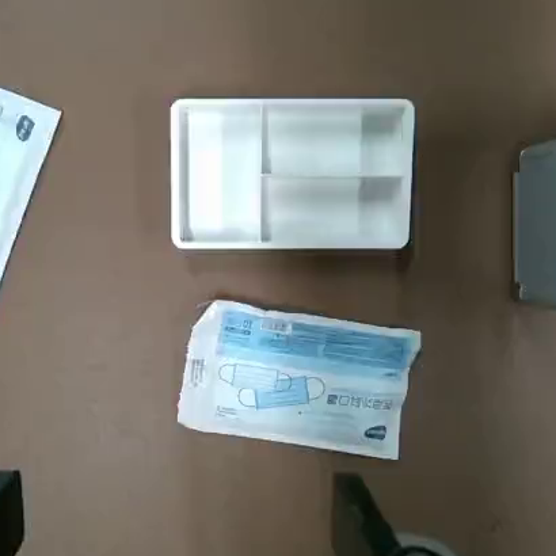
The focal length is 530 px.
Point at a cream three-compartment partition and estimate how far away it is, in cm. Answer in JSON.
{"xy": [221, 172], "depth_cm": 54.6}
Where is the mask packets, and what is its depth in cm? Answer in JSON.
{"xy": [300, 379], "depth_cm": 55.9}
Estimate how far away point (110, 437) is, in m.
0.584
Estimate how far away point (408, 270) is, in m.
0.558
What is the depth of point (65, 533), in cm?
60.0
